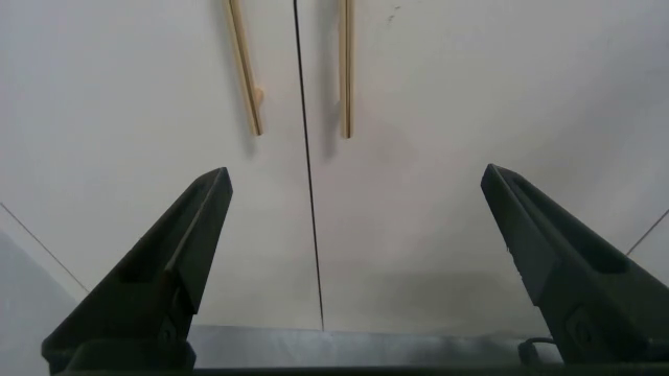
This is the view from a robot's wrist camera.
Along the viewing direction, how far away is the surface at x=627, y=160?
332 mm

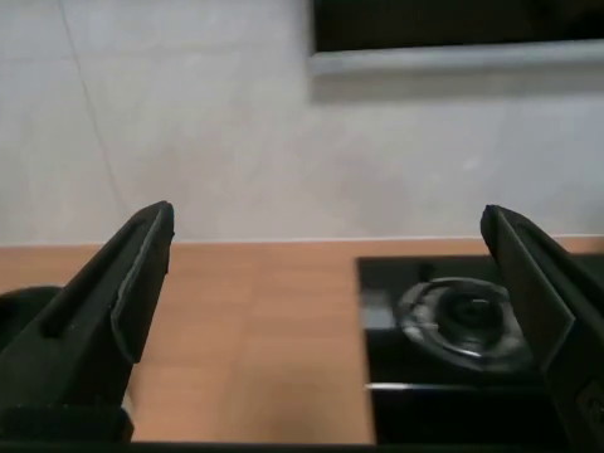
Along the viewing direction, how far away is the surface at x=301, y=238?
905 mm

